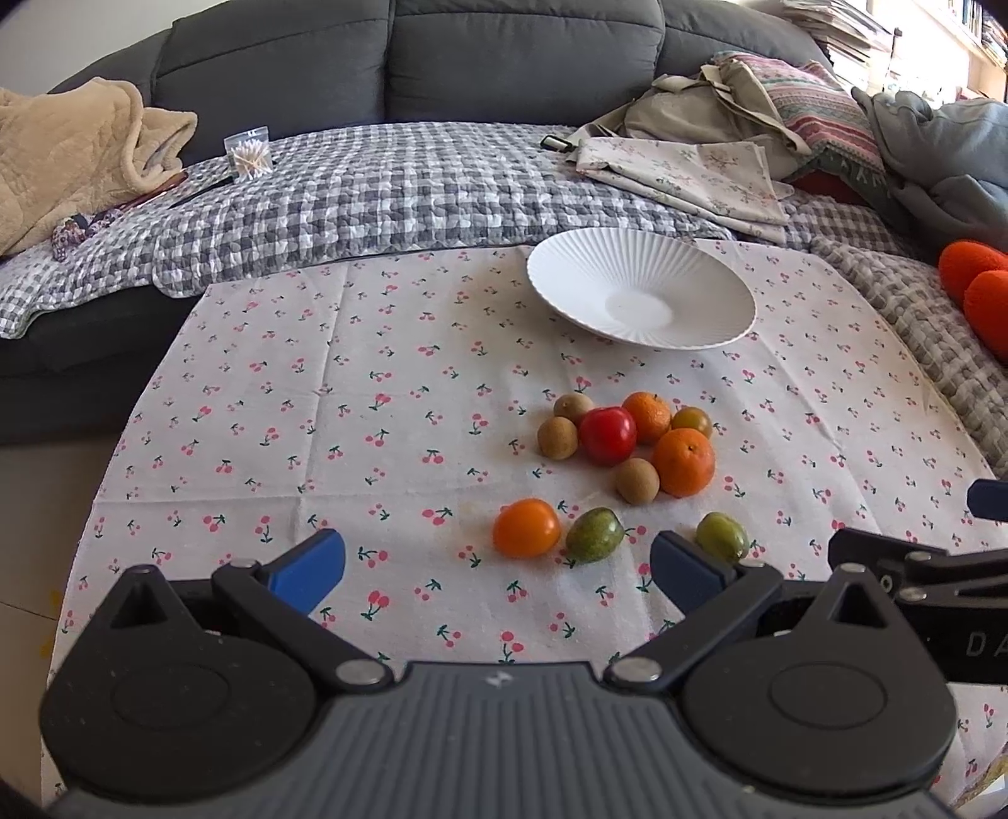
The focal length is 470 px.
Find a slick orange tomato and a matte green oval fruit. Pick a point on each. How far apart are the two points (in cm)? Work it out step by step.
Slick orange tomato: pixel (526, 528), depth ~ 25.2 cm
Matte green oval fruit: pixel (594, 535), depth ~ 24.9 cm
Offset in the image plane ~ 3.7 cm
Depth offset = 25.2 - 24.9 = 0.3 cm
Straight-line distance = sqrt(offset in the image plane**2 + depth offset**2) = sqrt(3.7**2 + 0.3**2) = 3.7 cm
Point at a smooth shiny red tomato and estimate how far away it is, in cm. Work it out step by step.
Pixel: (608, 435)
Edge pixels: (608, 407), (608, 467)
Size in pixels = 467 - 407 = 60 px
Physical size ~ 3.9 cm
Distance = focal length * physical size / size in pixels = 470 * 3.9 / 60 = 30.6 cm
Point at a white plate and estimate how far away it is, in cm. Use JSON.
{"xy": [567, 270], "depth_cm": 43.5}
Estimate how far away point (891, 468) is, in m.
0.29
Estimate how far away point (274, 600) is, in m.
0.08
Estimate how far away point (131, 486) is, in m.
0.28
